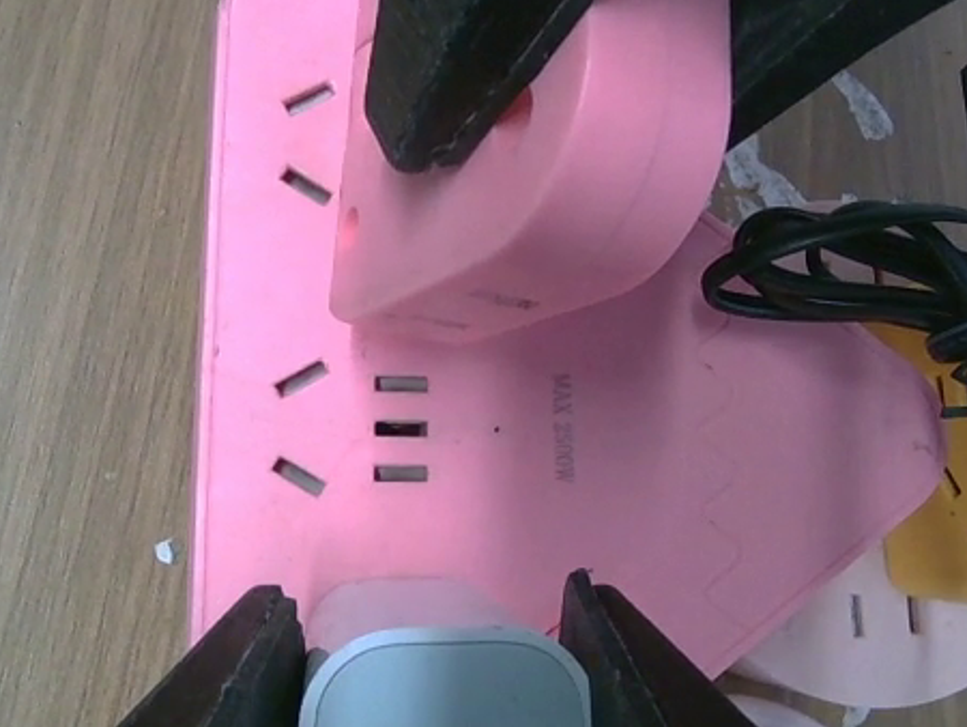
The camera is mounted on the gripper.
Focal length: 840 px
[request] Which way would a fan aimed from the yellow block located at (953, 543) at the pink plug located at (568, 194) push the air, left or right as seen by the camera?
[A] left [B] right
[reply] [A] left
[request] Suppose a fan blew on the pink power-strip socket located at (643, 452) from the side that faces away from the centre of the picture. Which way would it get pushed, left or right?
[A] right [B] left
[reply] [B] left
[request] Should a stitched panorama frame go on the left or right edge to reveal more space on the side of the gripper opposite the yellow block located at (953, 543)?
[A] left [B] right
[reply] [A] left
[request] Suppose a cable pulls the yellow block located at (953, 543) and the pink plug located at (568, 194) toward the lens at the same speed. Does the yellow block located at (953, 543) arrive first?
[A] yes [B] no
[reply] [B] no
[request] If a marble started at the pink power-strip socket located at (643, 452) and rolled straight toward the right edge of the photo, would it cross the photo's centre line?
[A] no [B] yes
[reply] [A] no
